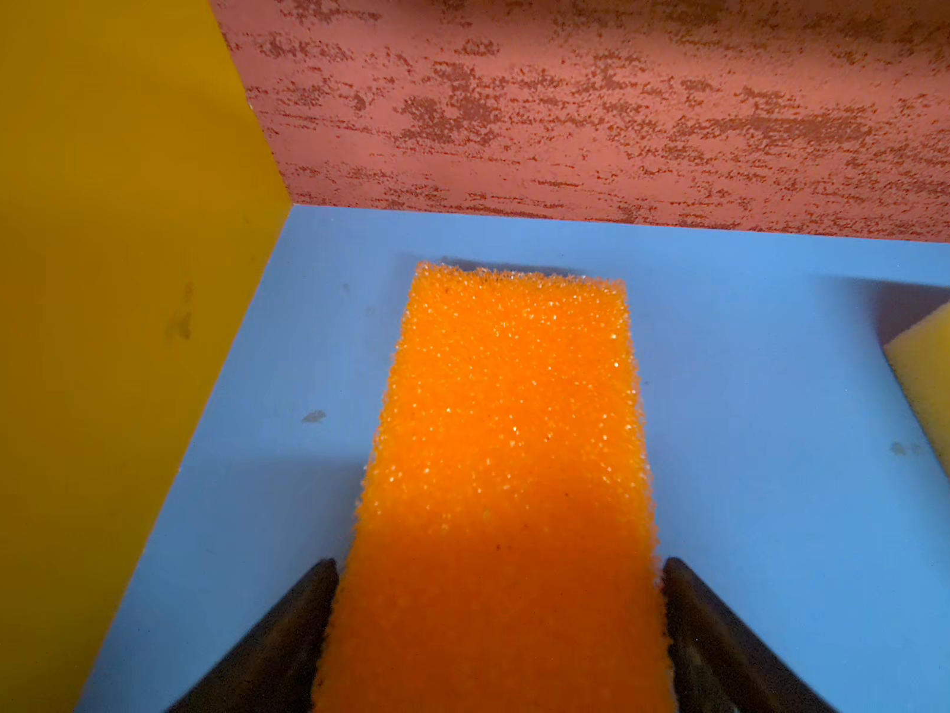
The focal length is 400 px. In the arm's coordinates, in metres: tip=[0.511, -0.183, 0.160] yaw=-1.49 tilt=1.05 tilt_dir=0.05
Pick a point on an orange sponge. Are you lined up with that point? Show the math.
Orange sponge: pixel (511, 432)
Going straight down, the gripper lands at: (494, 586)
Gap right in the picture ≈ 0.003 m
Gap up in the picture ≈ 0.030 m
Picture right, in the arm's axes = (cos(yaw), sin(yaw)) = (cos(-1.49), sin(-1.49)) = (0.081, -0.997)
Picture up, in the arm's axes = (-sin(yaw), cos(yaw)) = (0.997, 0.081)
Move = gap right × picture right + gap up × picture up = 0.003 × (0.081, -0.997) + 0.030 × (0.997, 0.081) = (0.030, -0.001) m
New position = tip + move = (0.511, -0.183) + (0.030, -0.001) = (0.541, -0.184) m
Length of the move = √(0.030² + (-0.001)²) = 0.030 m
Lined up (within 0.02 m)? 0.030 ≥ 0.02, so no
